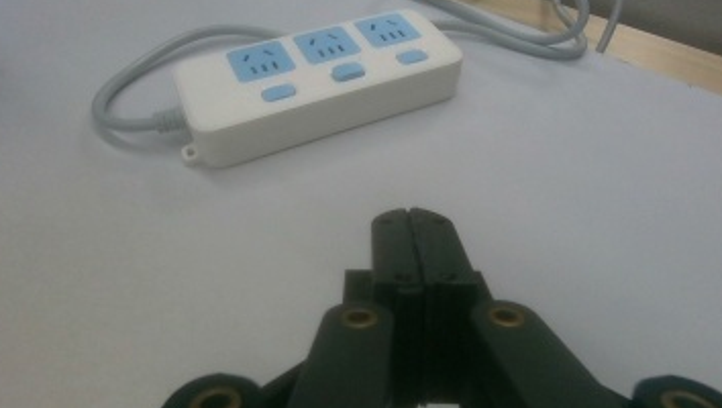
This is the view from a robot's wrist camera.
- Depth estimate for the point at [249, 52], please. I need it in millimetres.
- 273 millimetres
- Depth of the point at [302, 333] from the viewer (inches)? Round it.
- 8 inches
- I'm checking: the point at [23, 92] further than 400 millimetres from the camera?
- No
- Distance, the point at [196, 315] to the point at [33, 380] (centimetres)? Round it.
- 7 centimetres
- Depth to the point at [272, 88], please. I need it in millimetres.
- 251 millimetres
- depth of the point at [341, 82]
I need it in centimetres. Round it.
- 26 centimetres
